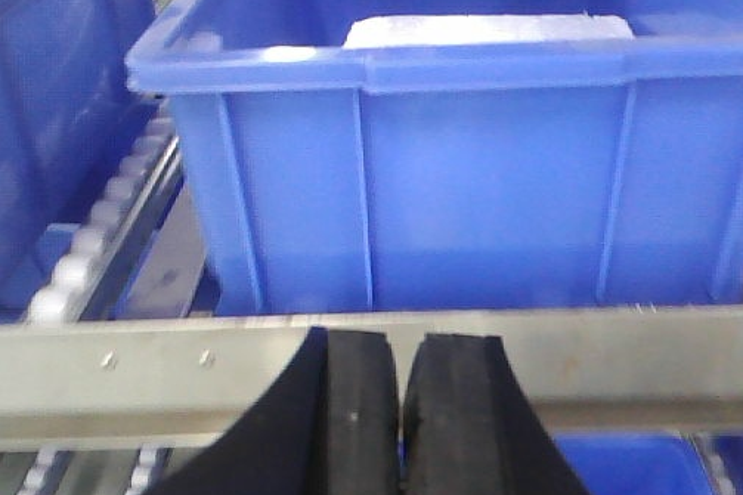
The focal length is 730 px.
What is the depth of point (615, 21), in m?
0.648
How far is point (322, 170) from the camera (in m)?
0.391
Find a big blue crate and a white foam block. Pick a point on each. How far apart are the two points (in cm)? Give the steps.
Big blue crate: pixel (598, 172), depth: about 39.4 cm
White foam block: pixel (386, 31), depth: about 62.2 cm
Offset across the image: about 17.7 cm
Depth offset = 62.2 - 39.4 = 22.8 cm
Straight-line distance = sqrt(offset across the image^2 + depth offset^2) = sqrt(17.7^2 + 22.8^2) = 28.9 cm
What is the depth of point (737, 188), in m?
0.403
